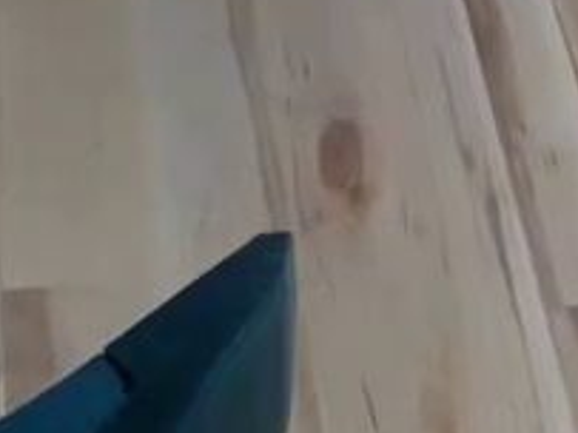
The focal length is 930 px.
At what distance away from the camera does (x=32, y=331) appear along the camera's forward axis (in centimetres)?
26.8

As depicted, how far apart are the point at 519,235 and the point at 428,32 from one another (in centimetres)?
8.5

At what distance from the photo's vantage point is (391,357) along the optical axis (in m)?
0.299

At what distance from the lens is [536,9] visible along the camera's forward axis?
37.2cm

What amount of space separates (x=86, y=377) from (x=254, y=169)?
0.235m

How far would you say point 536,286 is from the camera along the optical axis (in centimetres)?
32.4

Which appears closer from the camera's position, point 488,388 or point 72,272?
point 72,272

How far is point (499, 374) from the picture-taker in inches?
12.12

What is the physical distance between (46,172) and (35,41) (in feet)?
0.148

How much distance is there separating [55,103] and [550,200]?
179 mm

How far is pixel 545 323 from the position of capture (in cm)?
32.1

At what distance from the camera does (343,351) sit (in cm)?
29.4

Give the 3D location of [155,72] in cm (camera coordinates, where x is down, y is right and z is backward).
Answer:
(-4.8, -4.3, -30.7)

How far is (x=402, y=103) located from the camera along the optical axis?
334 millimetres

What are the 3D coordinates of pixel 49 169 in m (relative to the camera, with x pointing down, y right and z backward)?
(-0.015, -0.071, -0.285)

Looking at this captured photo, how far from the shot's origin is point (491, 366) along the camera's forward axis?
1.011ft

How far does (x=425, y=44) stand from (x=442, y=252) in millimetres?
83

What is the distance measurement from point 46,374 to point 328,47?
0.147 m

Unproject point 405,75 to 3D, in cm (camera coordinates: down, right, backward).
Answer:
(-5.3, 4.4, -33.9)
